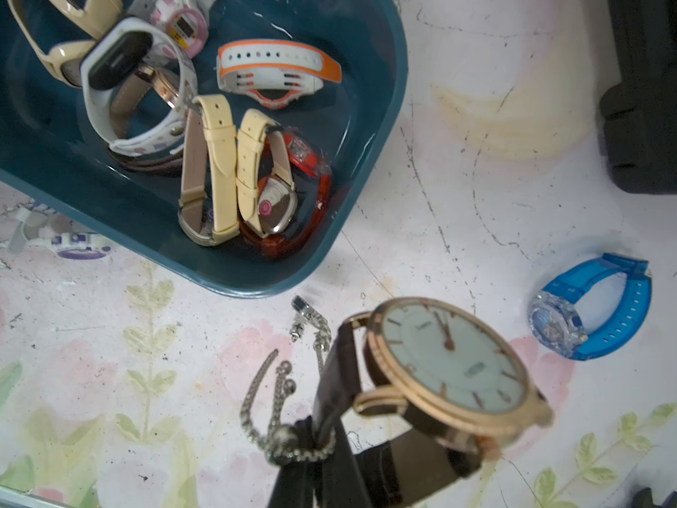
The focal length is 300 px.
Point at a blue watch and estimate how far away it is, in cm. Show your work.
Pixel: (555, 320)
Edges: (575, 266), (616, 349)
Size in the image = √((616 - 575)² + (349 - 266)²) = 93 px
Physical size ≈ 6.6 cm
Depth = focal length × physical size / size in the image = 300 × 6.6 / 93 = 21.3 cm
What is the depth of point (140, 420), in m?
0.244
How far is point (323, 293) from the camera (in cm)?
23.0
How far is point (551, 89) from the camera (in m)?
0.211
